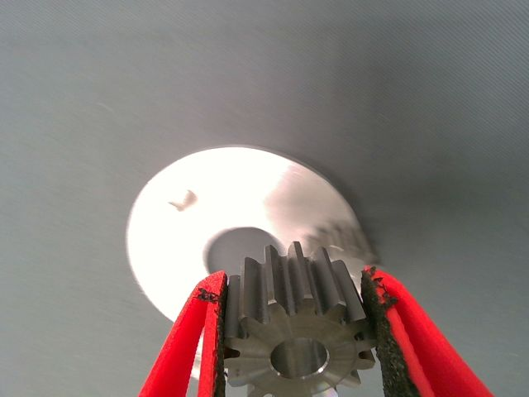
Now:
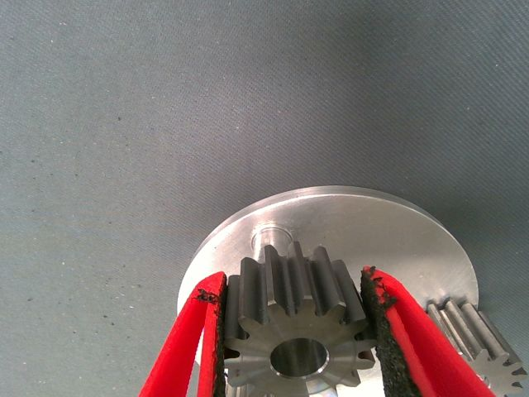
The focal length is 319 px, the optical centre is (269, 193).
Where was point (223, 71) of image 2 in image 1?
[206, 140]
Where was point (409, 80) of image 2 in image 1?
[322, 141]
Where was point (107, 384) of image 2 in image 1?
[133, 357]
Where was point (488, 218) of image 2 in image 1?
[391, 228]
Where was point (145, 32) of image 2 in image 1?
[159, 120]
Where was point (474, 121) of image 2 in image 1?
[370, 165]
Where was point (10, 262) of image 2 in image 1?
[72, 264]
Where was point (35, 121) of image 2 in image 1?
[92, 173]
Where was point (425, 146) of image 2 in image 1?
[339, 182]
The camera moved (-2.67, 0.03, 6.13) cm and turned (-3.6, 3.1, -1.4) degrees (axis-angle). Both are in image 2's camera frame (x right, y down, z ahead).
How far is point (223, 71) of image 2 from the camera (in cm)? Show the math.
Same point in image 1: (206, 140)
Lens distortion: small
With the camera's turn undone = (206, 140) rotated by (3.6, -3.1, 1.4) degrees = (189, 117)
Disparity in y = 117 − 71 = 46 px
Pixels from centre = 117 − 193 = -76 px
Depth = (focal length × move down − pixels from centre × move ahead) ÷ disparity = (319 × 0.03 − (-76) × 6.13) ÷ 46 = (9.57 − (-465.88)) ÷ 46 = 475.45 ÷ 46 = 10.3 cm
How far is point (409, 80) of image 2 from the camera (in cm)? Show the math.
Same point in image 1: (322, 141)
Lens distortion: small
With the camera's turn undone = (322, 141) rotated by (3.6, -3.1, 1.4) degrees = (306, 122)
Disparity in x = 306 − 409 = -103 px
Pixels from centre = 306 − 269 = 37 px
Depth = (focal length × move right − pixels from centre × move ahead) ÷ disparity = (319 × (-2.67) − 37 × 6.13) ÷ (-103) = (-851.73 − 226.81) ÷ (-103) = -1078.54 ÷ (-103) = 10.5 cm
